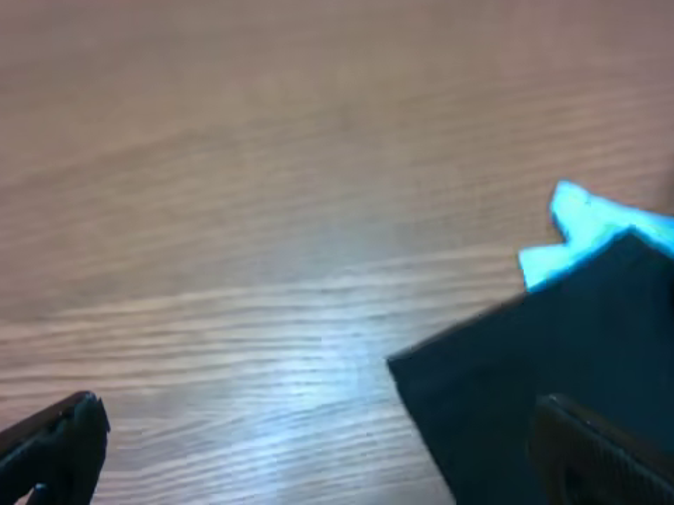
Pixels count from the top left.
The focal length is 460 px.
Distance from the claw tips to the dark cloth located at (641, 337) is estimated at 21.6 cm.
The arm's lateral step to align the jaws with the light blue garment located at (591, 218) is 15.9 cm to the right.
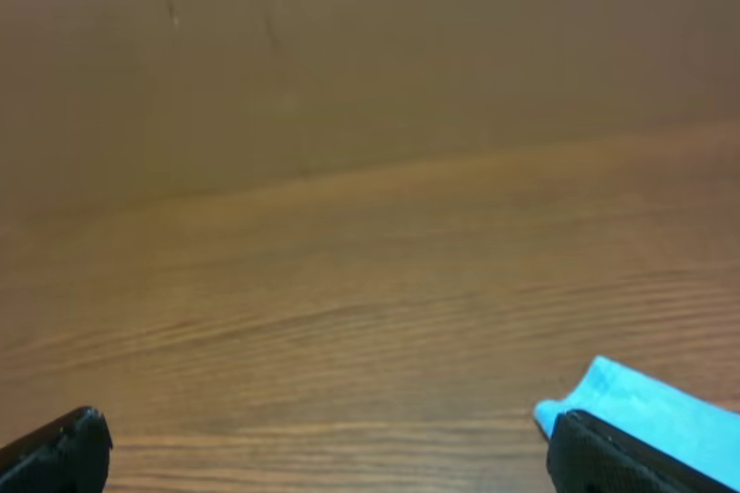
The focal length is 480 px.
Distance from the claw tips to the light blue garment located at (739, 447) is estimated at 30.2 cm.
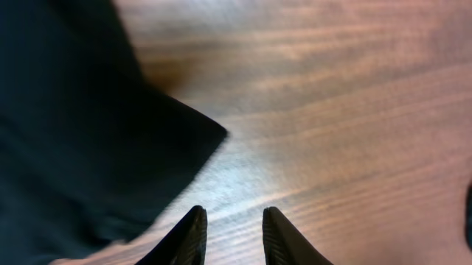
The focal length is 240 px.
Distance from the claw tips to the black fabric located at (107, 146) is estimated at 11.4 cm.
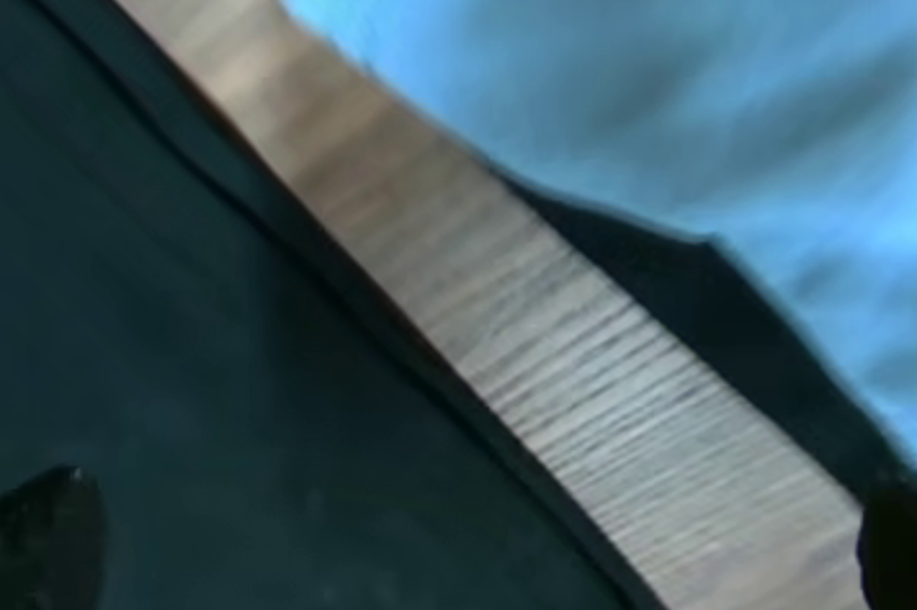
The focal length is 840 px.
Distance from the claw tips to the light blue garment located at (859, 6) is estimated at 9.2 cm.
